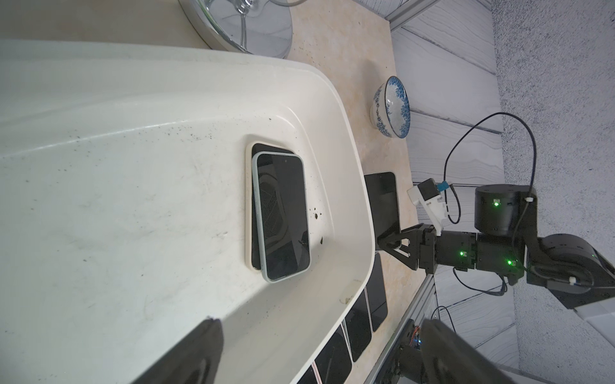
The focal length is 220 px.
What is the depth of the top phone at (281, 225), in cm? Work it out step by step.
Physical size ~ 14.9 cm
Edges: (276, 152), (286, 277)
Size in pixels = sqrt((286 - 276)**2 + (277 - 152)**2) = 125 px
Distance = focal length * physical size / size in pixels = 220 * 14.9 / 125 = 26.2 cm
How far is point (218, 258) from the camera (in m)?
0.236
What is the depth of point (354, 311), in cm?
40.7
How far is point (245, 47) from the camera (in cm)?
24.2
